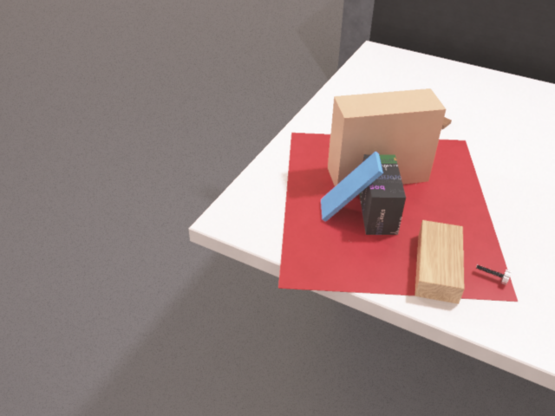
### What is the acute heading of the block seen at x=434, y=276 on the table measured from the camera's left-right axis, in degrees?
roughly 77 deg

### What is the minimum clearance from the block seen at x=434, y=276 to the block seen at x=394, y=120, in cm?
roughly 11.4 cm

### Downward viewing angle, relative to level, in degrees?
roughly 42 deg

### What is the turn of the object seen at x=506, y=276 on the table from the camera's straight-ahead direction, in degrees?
roughly 61 deg

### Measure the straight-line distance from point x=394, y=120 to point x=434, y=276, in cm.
roughly 23.6 cm

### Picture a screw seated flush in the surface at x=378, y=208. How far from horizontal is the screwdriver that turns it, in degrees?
roughly 0 deg

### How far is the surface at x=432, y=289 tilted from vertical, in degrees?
roughly 0 deg

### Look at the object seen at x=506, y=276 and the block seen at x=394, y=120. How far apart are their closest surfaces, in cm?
roughly 18.9 cm

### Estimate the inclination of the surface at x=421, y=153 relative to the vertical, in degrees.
roughly 0 deg

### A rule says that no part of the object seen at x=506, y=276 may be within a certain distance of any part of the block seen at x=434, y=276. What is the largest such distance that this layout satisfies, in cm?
roughly 2.0 cm

